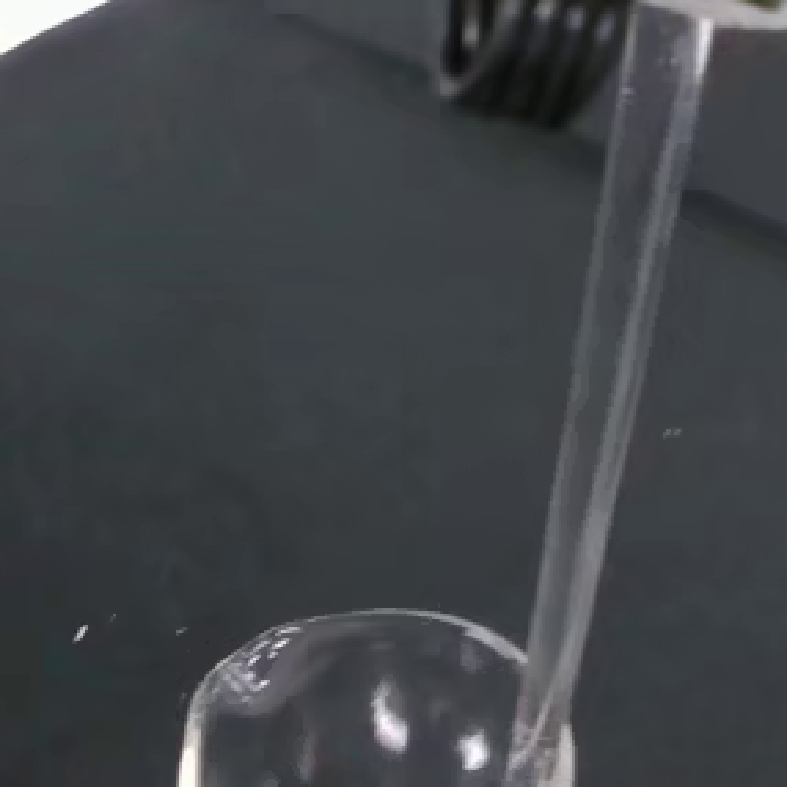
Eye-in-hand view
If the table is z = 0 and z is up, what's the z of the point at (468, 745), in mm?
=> 69
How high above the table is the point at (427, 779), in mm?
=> 56
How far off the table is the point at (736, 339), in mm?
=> 0
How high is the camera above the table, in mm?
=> 357
